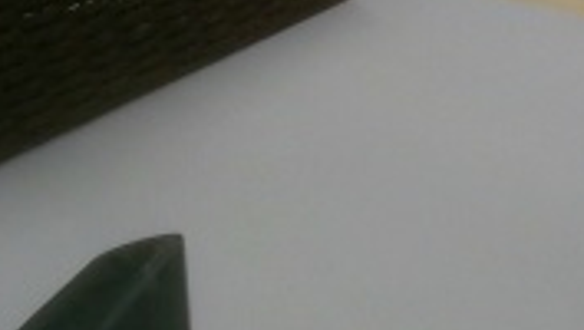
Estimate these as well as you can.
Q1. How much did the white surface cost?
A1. Can't tell from the photo.

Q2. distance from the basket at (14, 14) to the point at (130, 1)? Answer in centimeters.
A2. 6.9 centimeters

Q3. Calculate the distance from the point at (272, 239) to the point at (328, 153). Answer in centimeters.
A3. 7.5 centimeters

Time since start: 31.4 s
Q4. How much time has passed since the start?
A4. 31.4 s

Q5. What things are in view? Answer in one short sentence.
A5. A dark textured object, a dark green pointed piece that may be a gripper finger, and a plain pale surface are in view.

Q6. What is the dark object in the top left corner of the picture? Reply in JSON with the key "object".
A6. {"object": "something dark brown with a woven-looking texture, possibly a basket"}

